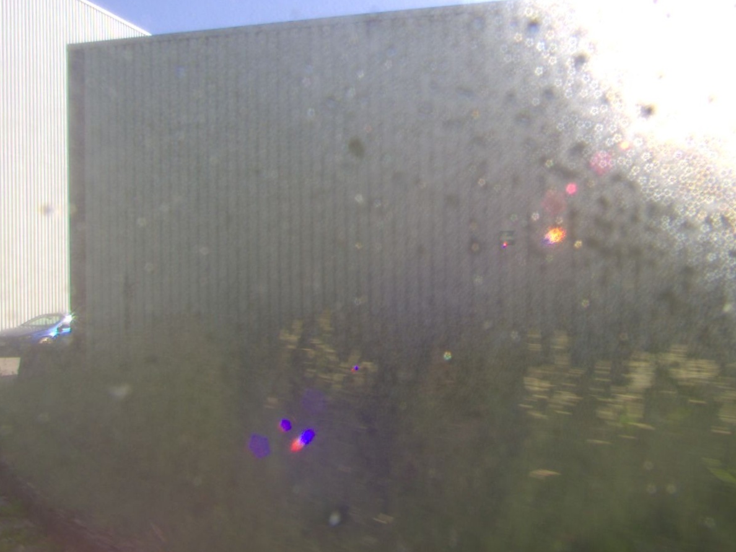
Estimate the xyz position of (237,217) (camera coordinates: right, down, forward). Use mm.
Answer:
(-1938, -833, 9428)

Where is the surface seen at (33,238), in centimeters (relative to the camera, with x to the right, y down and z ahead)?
(-1338, -142, 2602)

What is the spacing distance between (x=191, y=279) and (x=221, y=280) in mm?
553

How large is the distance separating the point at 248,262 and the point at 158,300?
1823 mm

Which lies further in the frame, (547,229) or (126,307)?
(126,307)

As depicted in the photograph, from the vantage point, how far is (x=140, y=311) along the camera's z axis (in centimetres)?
1020

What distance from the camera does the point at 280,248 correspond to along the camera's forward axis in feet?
29.7

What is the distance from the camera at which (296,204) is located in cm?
893

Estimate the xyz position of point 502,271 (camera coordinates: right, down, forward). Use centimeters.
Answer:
(171, -5, 759)

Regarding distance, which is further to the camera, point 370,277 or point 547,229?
point 370,277

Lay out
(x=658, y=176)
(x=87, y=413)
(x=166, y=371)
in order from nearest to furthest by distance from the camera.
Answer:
(x=166, y=371), (x=87, y=413), (x=658, y=176)

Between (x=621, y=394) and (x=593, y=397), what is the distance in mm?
209

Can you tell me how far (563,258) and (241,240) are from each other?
189 inches

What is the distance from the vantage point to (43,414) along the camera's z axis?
23.1 feet

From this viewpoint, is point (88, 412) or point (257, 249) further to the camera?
point (257, 249)

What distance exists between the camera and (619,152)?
275 inches

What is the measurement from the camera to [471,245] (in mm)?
7775

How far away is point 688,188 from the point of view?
663 centimetres

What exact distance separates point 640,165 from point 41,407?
7.22 metres

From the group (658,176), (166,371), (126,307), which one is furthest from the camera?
(126,307)

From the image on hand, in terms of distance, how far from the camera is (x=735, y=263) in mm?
6394

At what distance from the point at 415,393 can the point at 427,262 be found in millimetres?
3558

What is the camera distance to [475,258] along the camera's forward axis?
7.77 m
